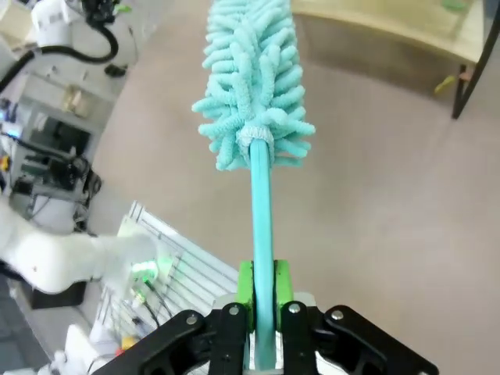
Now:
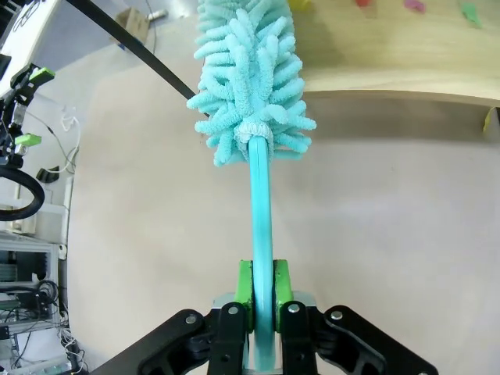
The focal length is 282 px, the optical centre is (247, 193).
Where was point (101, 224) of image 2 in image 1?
[148, 87]
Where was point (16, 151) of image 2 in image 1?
[113, 14]
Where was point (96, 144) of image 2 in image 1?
[164, 36]
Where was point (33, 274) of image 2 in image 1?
[73, 147]
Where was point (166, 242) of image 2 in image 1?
[186, 104]
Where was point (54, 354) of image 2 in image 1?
[62, 224]
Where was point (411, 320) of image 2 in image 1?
[328, 205]
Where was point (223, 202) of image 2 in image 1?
hidden
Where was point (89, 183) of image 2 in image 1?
[150, 60]
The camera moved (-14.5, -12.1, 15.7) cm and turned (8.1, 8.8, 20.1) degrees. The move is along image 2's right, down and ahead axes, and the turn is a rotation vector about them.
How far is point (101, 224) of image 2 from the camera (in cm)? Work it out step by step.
Match in image 1: (148, 87)
Lens distortion: too large to triangulate
Depth by eye ≈ 48.7 cm
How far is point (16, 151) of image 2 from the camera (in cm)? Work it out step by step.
Match in image 1: (113, 14)
Lens distortion: too large to triangulate
Depth by eye ≈ 27.0 cm
